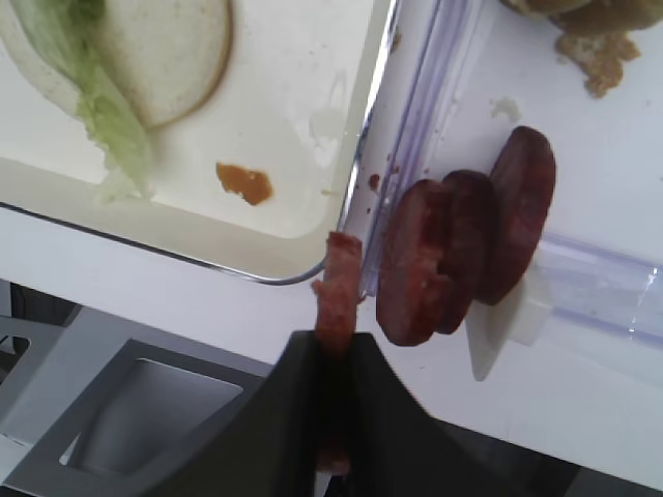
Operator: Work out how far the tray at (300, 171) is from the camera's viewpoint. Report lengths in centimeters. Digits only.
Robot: 20.8
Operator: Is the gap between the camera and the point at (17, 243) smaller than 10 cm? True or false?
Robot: False.
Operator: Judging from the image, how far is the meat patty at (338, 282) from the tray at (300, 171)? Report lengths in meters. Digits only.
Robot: 0.101
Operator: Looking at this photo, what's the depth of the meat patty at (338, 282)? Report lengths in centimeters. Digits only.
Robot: 11.6
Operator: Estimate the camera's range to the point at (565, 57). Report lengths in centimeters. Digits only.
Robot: 17.7
